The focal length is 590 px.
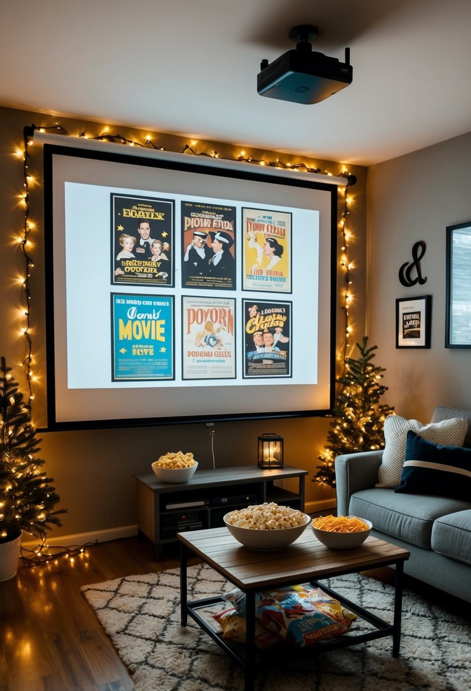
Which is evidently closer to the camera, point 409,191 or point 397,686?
point 397,686

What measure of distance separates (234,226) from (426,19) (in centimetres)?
201

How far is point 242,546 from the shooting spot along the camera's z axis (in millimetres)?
2574

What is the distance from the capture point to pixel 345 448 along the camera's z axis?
4488mm

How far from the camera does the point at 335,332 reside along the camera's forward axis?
4871 mm

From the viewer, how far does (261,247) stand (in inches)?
176

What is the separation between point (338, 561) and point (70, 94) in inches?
116

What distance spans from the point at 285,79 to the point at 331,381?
8.42ft

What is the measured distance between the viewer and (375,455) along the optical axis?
3.77 meters

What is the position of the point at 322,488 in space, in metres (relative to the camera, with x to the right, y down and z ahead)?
(0.71, 1.16, 4.84)

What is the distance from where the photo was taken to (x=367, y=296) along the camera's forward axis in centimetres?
509

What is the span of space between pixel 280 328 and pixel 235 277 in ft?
1.77

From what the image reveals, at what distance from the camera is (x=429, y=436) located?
11.9 ft

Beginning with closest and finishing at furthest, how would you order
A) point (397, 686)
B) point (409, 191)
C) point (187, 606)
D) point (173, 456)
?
point (397, 686) < point (187, 606) < point (173, 456) < point (409, 191)

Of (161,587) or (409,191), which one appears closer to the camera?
(161,587)

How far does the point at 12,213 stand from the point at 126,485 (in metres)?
1.95

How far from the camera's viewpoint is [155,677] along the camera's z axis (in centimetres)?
237

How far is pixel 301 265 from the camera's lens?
4.63 meters

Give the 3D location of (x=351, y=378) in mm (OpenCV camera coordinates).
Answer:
(892, 254, 4547)

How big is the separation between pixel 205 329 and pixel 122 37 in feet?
6.60

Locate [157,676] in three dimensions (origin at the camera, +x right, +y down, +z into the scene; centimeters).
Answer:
(-31, 132, 238)

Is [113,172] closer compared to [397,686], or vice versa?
[397,686]

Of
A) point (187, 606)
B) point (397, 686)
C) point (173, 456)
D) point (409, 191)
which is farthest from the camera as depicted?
point (409, 191)
